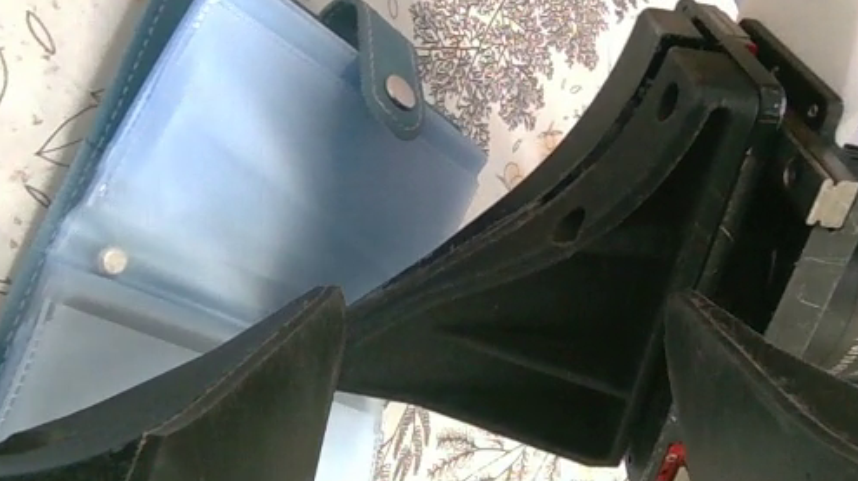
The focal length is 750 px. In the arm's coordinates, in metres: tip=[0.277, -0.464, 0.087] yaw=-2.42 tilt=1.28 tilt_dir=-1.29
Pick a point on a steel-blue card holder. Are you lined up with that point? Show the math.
Steel-blue card holder: pixel (259, 188)
Spot straight below the gripper: (269, 308)
Offset right in the image ≈ -0.015 m
Offset up in the image ≈ 0.027 m
Image right, in the arm's axes = (cos(yaw), sin(yaw)) = (cos(-2.42), sin(-2.42)) = (-0.751, -0.661)
Image up, in the arm's axes = (-sin(yaw), cos(yaw)) = (0.661, -0.751)
Move = offset right × image right + offset up × image up = -0.015 × (-0.751, -0.661) + 0.027 × (0.661, -0.751) = (0.029, -0.010) m
New position = tip + move = (0.277, -0.464) + (0.029, -0.010) = (0.306, -0.474) m
Distance to move = √(0.029² + (-0.010)²) = 0.031 m
Lined up (within 0.02 m)? 0.031 ≥ 0.02, so no
